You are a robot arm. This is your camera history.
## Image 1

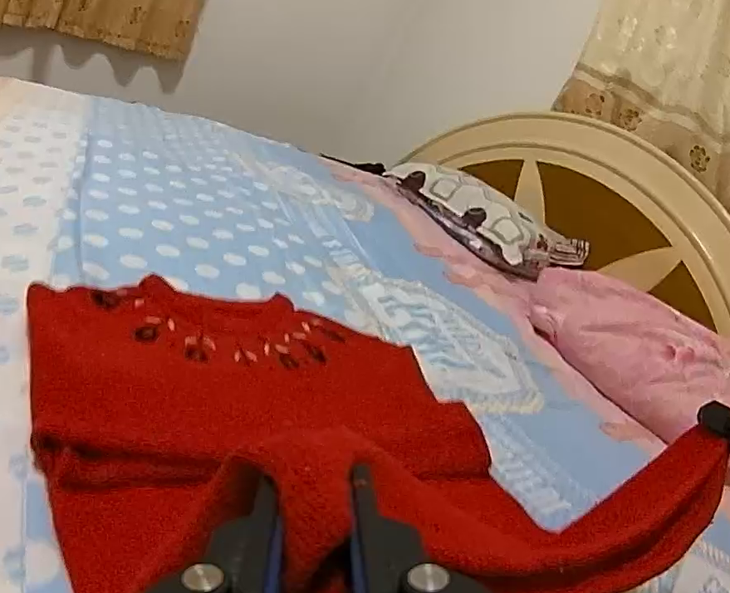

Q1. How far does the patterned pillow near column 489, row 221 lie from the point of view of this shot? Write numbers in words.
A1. one hundred thirty-four centimetres

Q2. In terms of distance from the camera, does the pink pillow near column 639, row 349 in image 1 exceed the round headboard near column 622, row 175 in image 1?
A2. no

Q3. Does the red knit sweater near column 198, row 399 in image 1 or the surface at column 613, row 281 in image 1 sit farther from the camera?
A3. the surface at column 613, row 281 in image 1

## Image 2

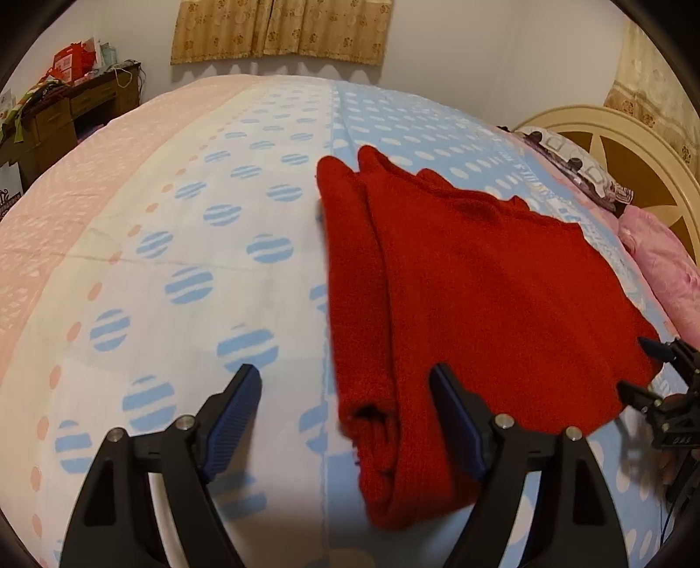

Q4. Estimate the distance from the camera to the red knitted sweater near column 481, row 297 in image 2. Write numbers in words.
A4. fifteen centimetres

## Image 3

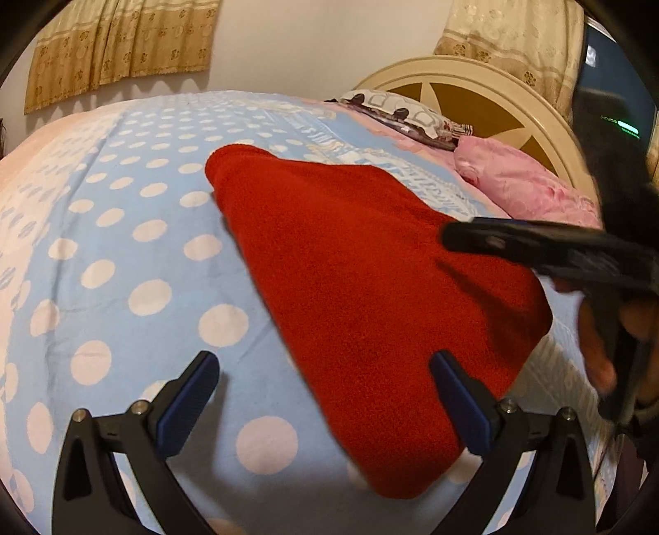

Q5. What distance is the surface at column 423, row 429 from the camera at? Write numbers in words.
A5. nine centimetres

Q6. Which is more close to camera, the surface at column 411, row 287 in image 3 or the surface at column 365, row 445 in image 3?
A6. the surface at column 365, row 445 in image 3

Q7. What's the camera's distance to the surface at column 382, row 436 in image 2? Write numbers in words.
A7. ten centimetres

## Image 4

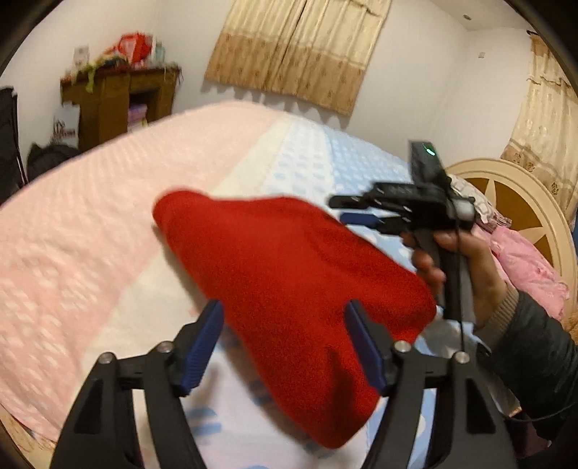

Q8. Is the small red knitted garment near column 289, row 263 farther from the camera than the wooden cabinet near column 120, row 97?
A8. no

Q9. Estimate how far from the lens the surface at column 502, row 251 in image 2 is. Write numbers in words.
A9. twenty centimetres

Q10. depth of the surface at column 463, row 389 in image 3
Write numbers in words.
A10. eight centimetres

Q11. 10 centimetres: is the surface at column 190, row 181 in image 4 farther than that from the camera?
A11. yes

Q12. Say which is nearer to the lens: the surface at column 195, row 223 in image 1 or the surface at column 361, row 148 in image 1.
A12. the surface at column 195, row 223 in image 1

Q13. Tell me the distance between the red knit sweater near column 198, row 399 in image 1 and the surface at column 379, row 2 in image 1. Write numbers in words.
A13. two hundred forty centimetres

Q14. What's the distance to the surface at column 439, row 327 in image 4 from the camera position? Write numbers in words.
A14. twenty-three centimetres

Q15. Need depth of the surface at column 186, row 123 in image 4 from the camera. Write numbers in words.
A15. fifty-seven centimetres

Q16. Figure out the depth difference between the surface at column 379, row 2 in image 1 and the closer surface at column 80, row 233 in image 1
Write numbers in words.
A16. one hundred sixty-eight centimetres

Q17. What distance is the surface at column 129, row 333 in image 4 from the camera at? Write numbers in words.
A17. thirteen centimetres

